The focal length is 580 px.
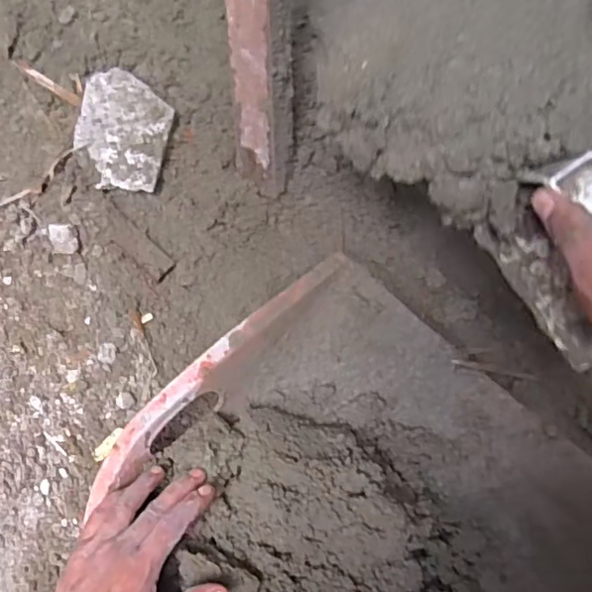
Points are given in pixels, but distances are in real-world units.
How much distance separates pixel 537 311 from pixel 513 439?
0.552 feet

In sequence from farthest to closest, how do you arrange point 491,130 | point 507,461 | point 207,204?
point 207,204 → point 507,461 → point 491,130

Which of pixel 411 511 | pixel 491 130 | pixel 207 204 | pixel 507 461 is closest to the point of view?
pixel 491 130

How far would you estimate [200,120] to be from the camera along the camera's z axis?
67.8cm

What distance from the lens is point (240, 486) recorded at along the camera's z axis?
1.673ft

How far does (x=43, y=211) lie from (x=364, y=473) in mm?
434

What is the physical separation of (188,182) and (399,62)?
270 mm

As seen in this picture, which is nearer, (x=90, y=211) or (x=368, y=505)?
(x=368, y=505)

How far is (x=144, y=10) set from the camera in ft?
2.28

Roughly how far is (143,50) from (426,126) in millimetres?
381

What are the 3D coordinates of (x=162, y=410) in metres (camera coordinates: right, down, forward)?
(-0.125, 0.105, 0.504)

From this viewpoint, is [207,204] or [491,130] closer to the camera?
[491,130]

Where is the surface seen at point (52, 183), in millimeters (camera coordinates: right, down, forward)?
(-276, -124, 624)

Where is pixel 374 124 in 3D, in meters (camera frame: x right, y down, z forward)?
(0.050, -0.125, 0.489)

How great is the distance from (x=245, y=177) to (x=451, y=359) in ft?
0.94

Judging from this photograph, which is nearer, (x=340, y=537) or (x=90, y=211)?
(x=340, y=537)

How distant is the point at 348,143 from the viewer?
507 millimetres

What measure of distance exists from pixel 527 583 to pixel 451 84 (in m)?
0.43

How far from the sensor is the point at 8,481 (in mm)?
558

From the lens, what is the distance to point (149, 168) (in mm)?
637

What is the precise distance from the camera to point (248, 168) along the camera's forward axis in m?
0.66

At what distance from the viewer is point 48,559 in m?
0.54

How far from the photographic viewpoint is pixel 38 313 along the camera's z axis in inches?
23.96
